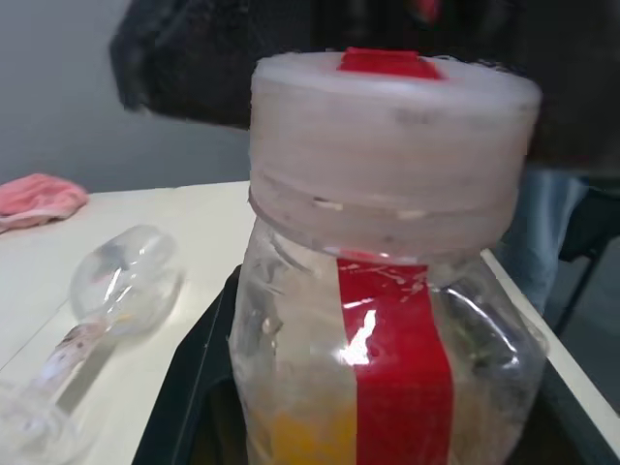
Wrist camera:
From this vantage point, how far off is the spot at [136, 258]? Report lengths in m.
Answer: About 0.310 meters.
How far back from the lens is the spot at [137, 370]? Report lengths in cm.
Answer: About 27.8 centimeters.
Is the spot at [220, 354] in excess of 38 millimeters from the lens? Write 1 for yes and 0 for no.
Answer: 1
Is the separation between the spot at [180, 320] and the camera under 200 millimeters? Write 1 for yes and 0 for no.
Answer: 0
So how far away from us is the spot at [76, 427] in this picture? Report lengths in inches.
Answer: About 9.2 inches.
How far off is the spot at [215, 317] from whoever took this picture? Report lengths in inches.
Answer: About 2.7 inches.
